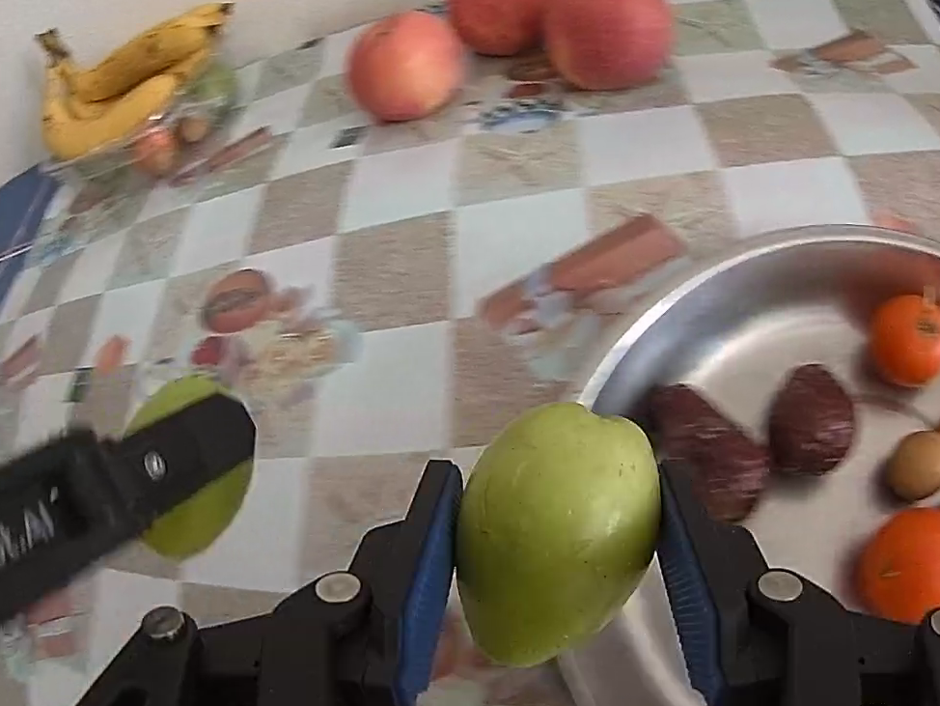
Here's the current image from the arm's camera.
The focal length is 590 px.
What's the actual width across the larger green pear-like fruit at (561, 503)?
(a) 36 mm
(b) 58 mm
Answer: (a)
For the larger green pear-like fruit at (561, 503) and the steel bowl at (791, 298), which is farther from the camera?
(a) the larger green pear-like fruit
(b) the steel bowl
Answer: (b)
